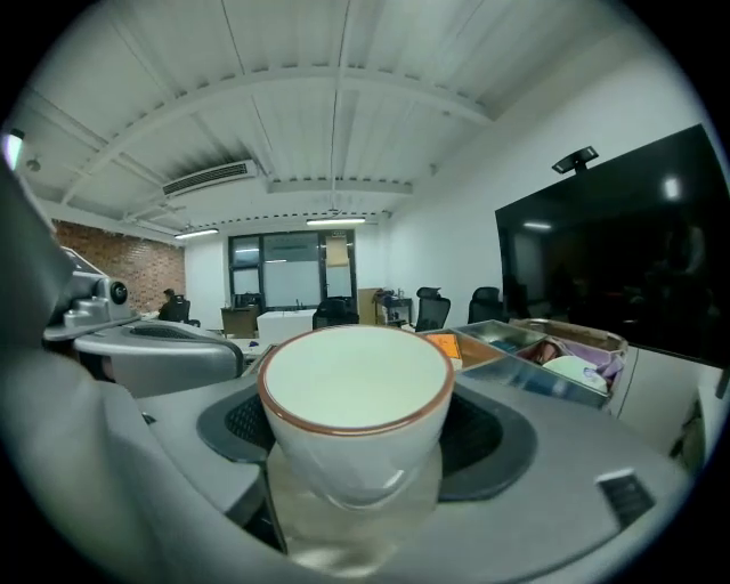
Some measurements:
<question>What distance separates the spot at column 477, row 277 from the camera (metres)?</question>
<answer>1.60</answer>
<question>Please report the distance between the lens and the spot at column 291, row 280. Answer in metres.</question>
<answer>4.24</answer>
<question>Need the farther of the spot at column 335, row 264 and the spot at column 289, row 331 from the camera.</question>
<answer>spot at column 335, row 264</answer>
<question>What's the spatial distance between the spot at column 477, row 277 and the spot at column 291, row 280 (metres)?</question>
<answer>3.99</answer>
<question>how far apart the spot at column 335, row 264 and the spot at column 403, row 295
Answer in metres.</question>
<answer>1.91</answer>
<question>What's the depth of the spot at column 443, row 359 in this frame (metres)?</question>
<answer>0.07</answer>
